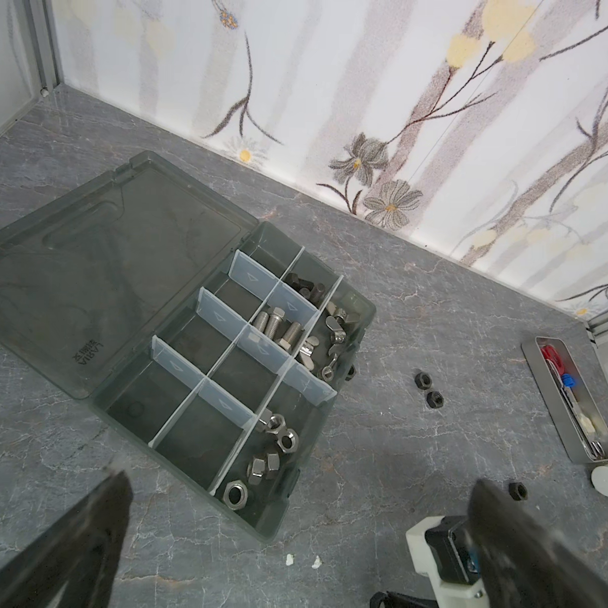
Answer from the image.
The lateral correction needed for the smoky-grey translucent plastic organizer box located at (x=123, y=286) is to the left.
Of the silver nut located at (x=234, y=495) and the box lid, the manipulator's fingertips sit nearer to the silver nut.
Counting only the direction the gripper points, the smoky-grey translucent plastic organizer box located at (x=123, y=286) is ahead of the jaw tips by twelve inches.
